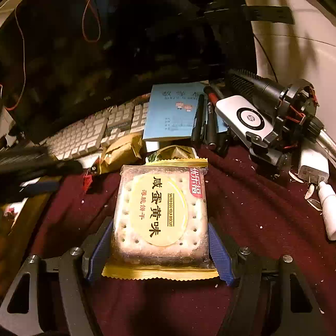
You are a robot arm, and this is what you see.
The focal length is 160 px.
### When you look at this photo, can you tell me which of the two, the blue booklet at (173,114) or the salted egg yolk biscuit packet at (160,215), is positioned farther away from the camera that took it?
the blue booklet

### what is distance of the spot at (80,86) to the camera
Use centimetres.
about 30.6 centimetres

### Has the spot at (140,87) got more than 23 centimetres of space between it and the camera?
yes

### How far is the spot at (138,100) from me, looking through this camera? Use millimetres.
about 336 millimetres

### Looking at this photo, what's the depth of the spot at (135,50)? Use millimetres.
about 255 millimetres

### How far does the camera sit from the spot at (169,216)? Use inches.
about 4.2 inches

